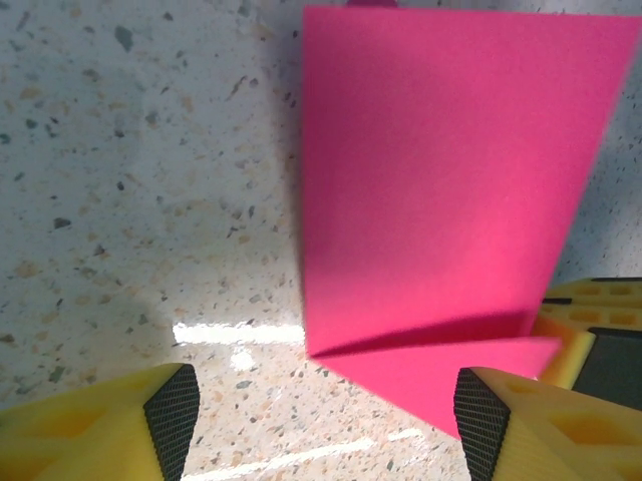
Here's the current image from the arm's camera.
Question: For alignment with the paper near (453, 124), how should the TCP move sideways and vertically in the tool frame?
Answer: right: 1.3 inches, then up: 2.1 inches

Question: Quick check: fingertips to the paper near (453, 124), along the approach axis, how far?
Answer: 1.6 inches

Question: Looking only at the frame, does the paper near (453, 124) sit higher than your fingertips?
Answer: yes

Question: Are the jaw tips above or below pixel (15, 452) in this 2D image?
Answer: above

